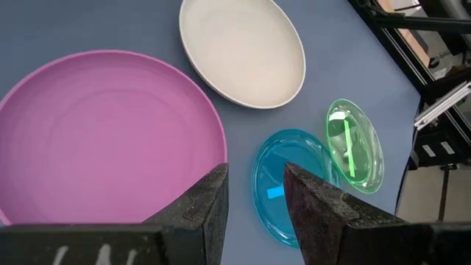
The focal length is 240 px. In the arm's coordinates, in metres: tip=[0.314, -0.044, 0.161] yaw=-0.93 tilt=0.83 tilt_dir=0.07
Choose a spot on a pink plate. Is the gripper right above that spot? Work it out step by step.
Pink plate: at (113, 140)
Where the gripper would land: (171, 196)
Error right in the image: about -0.058 m
Error up in the image: about 0.049 m
Image right, in the arm's axes = (cos(yaw), sin(yaw)) = (cos(-0.93), sin(-0.93)) = (0.598, -0.802)
Image up, in the arm's axes = (-sin(yaw), cos(yaw)) = (0.802, 0.598)
Move = error right * image right + error up * image up = -0.058 * (0.598, -0.802) + 0.049 * (0.802, 0.598) = (0.005, 0.076) m
New position = tip + move = (0.314, -0.044) + (0.005, 0.076) = (0.319, 0.032) m
Distance to move = sqrt(0.005^2 + 0.076^2) = 0.076 m
Lined up (within 0.02 m)? 0.076 >= 0.02, so no
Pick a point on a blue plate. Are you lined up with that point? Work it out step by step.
Blue plate: at (291, 146)
Where the gripper would land: (171, 196)
Error right in the image: about 0.158 m
Error up in the image: about 0.071 m
Image right, in the arm's axes = (cos(yaw), sin(yaw)) = (cos(-0.93), sin(-0.93)) = (0.598, -0.802)
Image up, in the arm's axes = (-sin(yaw), cos(yaw)) = (0.802, 0.598)
Move = error right * image right + error up * image up = 0.158 * (0.598, -0.802) + 0.071 * (0.802, 0.598) = (0.151, -0.084) m
New position = tip + move = (0.314, -0.044) + (0.151, -0.084) = (0.465, -0.128) m
Distance to move = sqrt(0.151^2 + (-0.084)^2) = 0.173 m
Lined up (within 0.02 m)? 0.173 >= 0.02, so no
